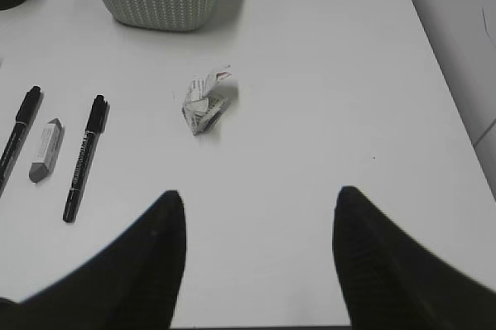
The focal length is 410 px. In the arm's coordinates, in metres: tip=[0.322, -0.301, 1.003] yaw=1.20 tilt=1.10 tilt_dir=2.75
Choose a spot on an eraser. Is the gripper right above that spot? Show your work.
Eraser: pixel (45, 158)
Spot straight below the gripper: below the picture
Error right in the picture ≈ -0.178 m
Error up in the picture ≈ 0.158 m
Picture right, in the arm's axes = (cos(yaw), sin(yaw)) = (cos(1.20), sin(1.20)) = (0.362, 0.932)
Picture up, in the arm's axes = (-sin(yaw), cos(yaw)) = (-0.932, 0.362)
Move = error right × picture right + error up × picture up = -0.178 × (0.362, 0.932) + 0.158 × (-0.932, 0.362) = (-0.212, -0.109) m
New position = tip + move = (0.322, -0.301) + (-0.212, -0.109) = (0.110, -0.410) m
Length of the move = √((-0.212)² + (-0.109)²) = 0.238 m
Lined up (within 0.02 m)? 0.238 ≥ 0.02, so no
